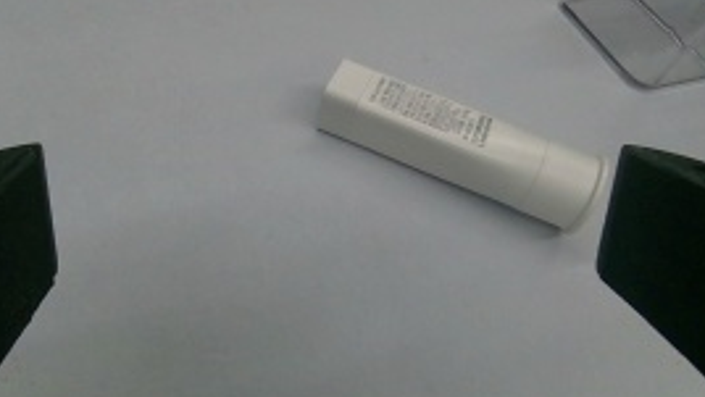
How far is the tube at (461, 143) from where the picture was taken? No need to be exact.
7 inches.

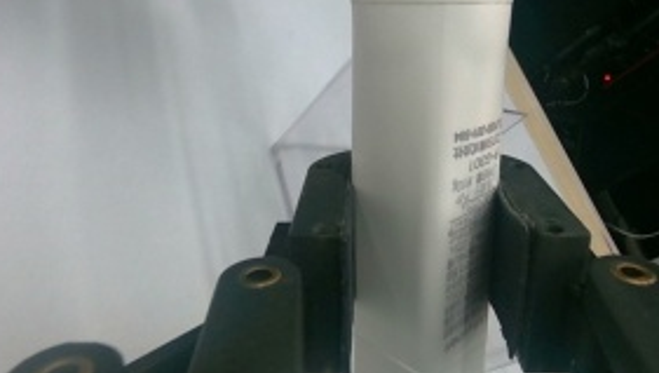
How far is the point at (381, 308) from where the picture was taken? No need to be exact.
4 inches.

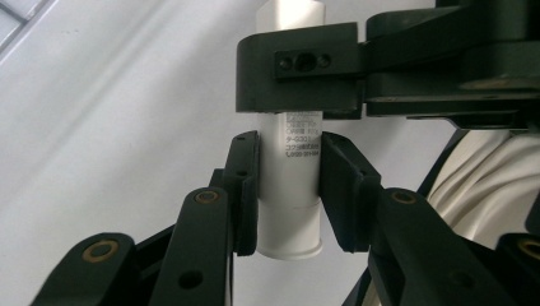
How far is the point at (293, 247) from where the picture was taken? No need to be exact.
4 inches.

